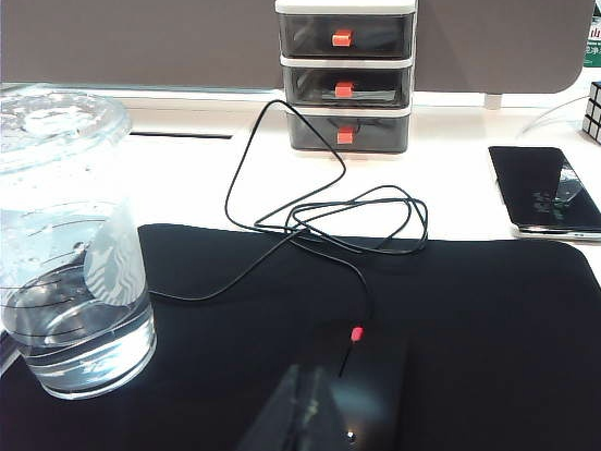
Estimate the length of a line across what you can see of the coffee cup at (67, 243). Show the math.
Physical span ≈ 16.0 cm
Endpoints: (48, 89), (87, 397)
Span in pixels = √((87 − 48)² + (397 − 89)²) = 310 px
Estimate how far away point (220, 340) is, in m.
0.301
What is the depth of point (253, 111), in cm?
66.2
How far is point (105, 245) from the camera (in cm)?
23.7
